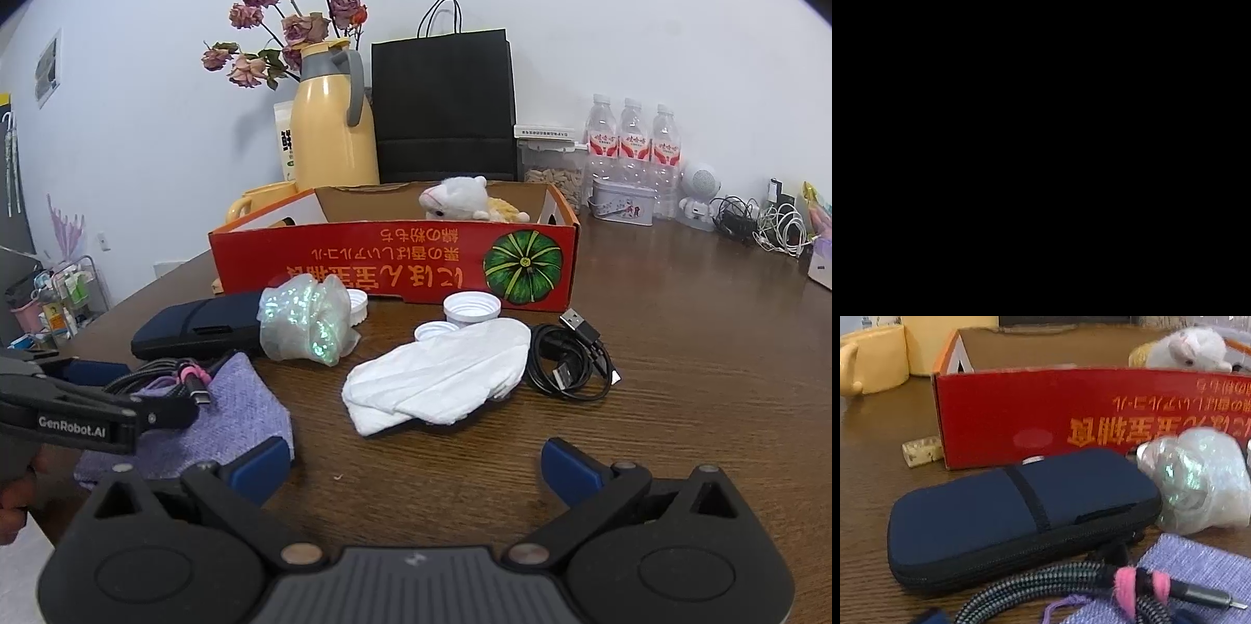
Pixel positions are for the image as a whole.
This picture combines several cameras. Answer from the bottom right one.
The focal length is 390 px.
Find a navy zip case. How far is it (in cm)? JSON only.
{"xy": [1020, 511], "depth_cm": 17.8}
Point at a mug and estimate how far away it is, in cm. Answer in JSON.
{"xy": [870, 360], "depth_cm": 41.6}
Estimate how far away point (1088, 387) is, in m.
0.246
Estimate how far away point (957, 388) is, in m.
0.230
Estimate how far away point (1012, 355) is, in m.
0.435
